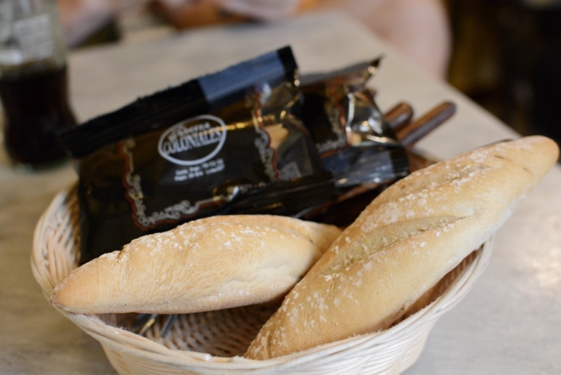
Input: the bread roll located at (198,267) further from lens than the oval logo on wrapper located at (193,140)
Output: No.
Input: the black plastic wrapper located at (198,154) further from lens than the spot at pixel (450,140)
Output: No.
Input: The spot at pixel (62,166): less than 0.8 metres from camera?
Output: Yes.
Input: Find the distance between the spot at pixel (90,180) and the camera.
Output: 18.0 inches.
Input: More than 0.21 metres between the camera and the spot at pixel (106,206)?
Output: Yes.
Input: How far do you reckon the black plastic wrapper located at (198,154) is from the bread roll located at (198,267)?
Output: 3.5 inches.
